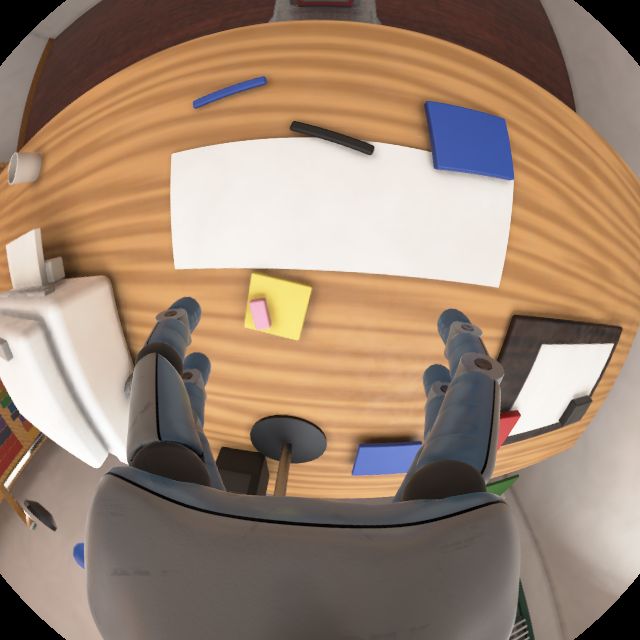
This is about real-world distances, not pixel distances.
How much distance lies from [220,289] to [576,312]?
0.84m

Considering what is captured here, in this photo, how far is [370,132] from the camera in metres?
0.29

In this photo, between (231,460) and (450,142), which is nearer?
(450,142)

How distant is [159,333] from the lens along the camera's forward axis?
0.273 feet

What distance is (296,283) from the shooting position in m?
0.38

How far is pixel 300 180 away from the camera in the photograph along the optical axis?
32.4 cm

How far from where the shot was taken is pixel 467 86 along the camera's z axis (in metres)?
0.23

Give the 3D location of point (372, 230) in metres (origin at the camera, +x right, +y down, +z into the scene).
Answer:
(0.080, -0.136, 0.352)

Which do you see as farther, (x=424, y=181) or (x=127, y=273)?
(x=127, y=273)

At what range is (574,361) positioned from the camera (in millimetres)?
422

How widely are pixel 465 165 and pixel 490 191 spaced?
7.4 cm

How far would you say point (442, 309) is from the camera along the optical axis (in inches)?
15.98

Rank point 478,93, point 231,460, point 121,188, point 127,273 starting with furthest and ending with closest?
point 231,460, point 127,273, point 121,188, point 478,93

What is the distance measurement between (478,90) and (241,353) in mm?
675

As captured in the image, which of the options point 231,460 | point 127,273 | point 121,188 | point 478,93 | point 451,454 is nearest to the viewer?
point 451,454

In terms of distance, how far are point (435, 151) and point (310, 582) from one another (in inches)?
16.62

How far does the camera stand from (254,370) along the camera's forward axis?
18.55 inches

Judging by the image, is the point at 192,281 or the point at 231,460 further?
the point at 231,460

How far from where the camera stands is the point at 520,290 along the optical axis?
381mm

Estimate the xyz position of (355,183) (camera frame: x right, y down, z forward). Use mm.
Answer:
(52, -202, 323)

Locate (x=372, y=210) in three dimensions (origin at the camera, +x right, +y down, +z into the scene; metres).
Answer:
(0.079, -0.164, 0.339)

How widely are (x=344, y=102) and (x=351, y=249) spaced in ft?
0.80

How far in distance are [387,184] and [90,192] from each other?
1.974ft
